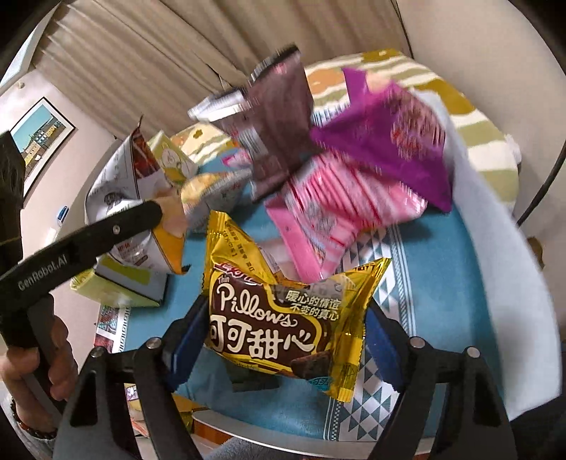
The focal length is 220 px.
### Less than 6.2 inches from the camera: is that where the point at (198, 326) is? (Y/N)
Y

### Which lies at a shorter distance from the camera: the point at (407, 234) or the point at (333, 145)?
The point at (333, 145) is closest.

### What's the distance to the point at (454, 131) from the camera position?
Its depth is about 6.3 inches.

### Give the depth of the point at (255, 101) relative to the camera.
Estimated at 5.8 inches.

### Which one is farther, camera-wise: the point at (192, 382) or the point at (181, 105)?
It's the point at (181, 105).

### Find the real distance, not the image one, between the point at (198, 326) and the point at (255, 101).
It comes to 6.5 inches.

